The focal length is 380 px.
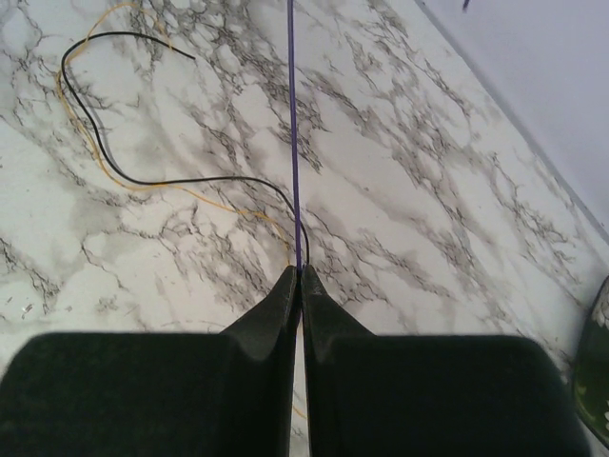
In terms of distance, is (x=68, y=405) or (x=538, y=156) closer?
(x=68, y=405)

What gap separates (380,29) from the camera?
51.0 centimetres

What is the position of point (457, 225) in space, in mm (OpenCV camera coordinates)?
(176, -6, 435)

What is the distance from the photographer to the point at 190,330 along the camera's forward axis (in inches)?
12.14

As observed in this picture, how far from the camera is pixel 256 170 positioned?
377mm

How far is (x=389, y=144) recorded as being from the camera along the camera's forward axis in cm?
44.5

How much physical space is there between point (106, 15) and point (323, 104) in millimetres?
245

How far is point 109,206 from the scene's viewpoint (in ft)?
1.05

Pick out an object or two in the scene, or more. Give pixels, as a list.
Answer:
- black wire [191,181]
- yellow wire [241,211]
- purple strand [292,114]

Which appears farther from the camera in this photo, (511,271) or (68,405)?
(511,271)

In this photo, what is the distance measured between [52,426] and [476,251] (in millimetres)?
456

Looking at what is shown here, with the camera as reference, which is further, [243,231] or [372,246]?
[372,246]

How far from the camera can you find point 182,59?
0.40m

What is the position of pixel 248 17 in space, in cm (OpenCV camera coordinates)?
(-6.9, -25.5, 44.4)

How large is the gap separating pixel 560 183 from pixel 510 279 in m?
0.19

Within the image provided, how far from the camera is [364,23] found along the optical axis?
50.5 centimetres

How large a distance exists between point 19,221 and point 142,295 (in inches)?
4.46

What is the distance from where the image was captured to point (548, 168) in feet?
1.72
